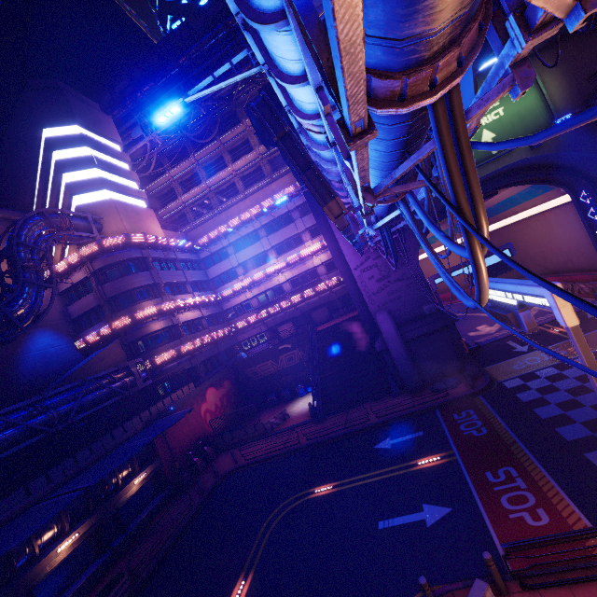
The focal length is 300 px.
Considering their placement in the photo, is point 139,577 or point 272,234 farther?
point 272,234

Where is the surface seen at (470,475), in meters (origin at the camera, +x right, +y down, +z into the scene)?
(7.17, 7.36, 12.43)

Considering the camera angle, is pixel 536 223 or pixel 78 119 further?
pixel 78 119

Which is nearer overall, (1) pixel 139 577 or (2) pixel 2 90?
(1) pixel 139 577

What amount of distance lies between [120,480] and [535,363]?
90.6 feet

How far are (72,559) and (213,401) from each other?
15279mm

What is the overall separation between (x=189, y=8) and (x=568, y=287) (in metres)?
86.2

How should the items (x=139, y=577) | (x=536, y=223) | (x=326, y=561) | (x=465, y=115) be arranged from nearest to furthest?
(x=465, y=115)
(x=326, y=561)
(x=139, y=577)
(x=536, y=223)

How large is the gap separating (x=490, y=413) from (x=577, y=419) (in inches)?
142

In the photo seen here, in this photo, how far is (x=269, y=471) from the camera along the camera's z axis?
20203 mm

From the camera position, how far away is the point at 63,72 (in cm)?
5981

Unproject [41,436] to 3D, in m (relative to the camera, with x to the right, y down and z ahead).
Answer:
(-13.44, 7.19, 15.61)

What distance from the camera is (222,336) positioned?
3750cm

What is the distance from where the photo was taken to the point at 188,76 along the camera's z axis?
39.9 m

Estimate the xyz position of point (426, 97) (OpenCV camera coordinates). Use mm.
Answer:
(1395, -2186, 3246)

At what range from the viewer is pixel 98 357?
85.4ft

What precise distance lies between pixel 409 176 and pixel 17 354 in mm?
32779

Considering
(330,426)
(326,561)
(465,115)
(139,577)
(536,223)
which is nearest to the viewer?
(465,115)

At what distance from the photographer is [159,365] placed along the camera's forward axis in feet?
95.8

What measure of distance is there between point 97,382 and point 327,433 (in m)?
15.7

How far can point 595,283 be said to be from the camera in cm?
2412

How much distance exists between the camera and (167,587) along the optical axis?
45.7 feet

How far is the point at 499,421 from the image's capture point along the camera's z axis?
14859 mm
